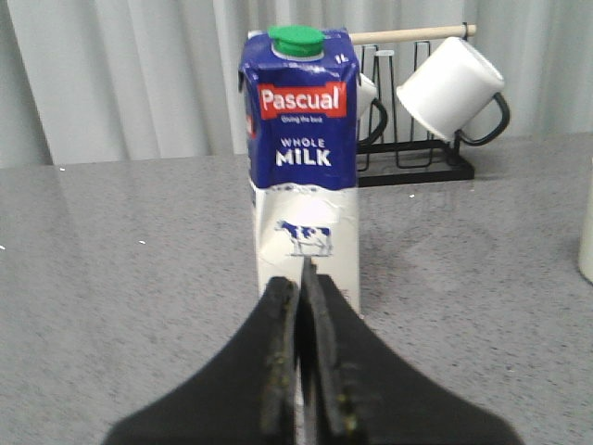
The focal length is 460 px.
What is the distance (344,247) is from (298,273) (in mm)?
38

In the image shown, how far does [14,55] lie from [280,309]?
2.441ft

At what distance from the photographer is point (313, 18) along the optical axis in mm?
637

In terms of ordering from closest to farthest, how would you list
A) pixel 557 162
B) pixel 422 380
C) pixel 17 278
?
1. pixel 422 380
2. pixel 17 278
3. pixel 557 162

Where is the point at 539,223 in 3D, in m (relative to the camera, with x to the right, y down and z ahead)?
(0.244, 0.020, 0.463)

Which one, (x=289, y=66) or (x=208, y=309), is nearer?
(x=289, y=66)

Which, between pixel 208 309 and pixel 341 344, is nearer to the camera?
pixel 341 344

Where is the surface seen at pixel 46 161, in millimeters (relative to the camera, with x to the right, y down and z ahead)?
(-402, -68, 740)

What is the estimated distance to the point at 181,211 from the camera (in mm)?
542

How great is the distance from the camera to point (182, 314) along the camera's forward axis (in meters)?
0.364

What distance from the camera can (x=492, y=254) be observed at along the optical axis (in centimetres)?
41.6

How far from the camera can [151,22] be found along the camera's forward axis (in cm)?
64.1

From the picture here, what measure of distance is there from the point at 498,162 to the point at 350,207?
407mm

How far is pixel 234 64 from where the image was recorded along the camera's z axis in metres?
0.669

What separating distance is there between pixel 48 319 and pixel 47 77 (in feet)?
1.452

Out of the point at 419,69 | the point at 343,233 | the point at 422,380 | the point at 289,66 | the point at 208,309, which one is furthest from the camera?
the point at 419,69

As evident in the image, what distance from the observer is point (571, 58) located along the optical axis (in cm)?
67.5

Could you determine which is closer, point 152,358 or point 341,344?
point 341,344

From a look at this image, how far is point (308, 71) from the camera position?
26.8 centimetres

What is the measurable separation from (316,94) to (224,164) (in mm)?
431

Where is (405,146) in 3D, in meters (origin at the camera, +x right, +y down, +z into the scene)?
(0.160, -0.084, 0.675)

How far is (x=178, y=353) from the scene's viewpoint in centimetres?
32.6

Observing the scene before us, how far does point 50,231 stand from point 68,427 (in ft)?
0.983
